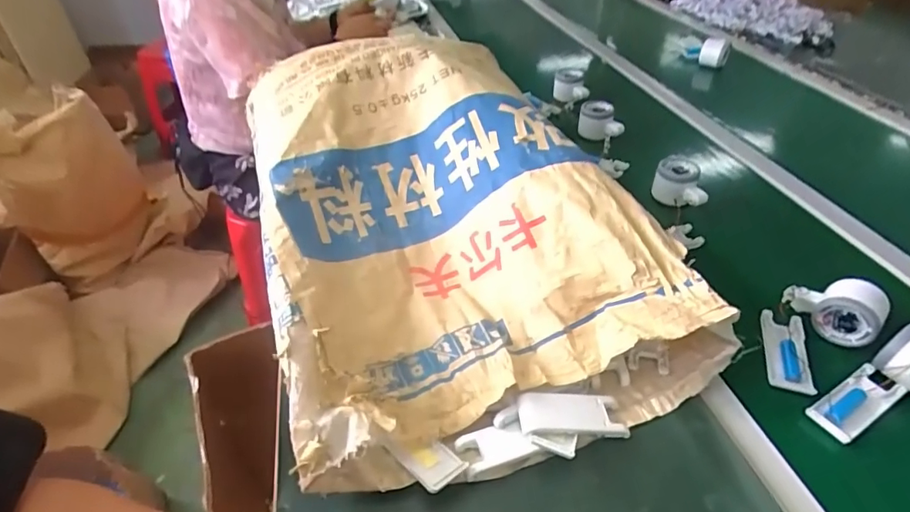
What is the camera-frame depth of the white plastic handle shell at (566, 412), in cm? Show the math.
Edges: (520, 423), (627, 427)
Real size across the line of sight: about 9.8 cm
Apparent size = sqrt((627 - 520)^2 + (427 - 423)^2) = 107 px
Focal length: about 500 px
Depth = focal length * real size / apparent size = 500 * 9.8 / 107 = 45.8 cm
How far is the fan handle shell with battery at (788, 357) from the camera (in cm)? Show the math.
Edges: (770, 310), (788, 390)
Real size across the line of sight: about 8.7 cm
Apparent size = sqrt((788 - 770)^2 + (390 - 310)^2) = 82 px
Depth = focal length * real size / apparent size = 500 * 8.7 / 82 = 53.0 cm
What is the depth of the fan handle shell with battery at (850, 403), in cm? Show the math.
Edges: (823, 429), (885, 375)
Real size across the line of sight: about 7.9 cm
Apparent size = sqrt((885 - 823)^2 + (429 - 375)^2) = 82 px
Depth = focal length * real size / apparent size = 500 * 7.9 / 82 = 48.2 cm
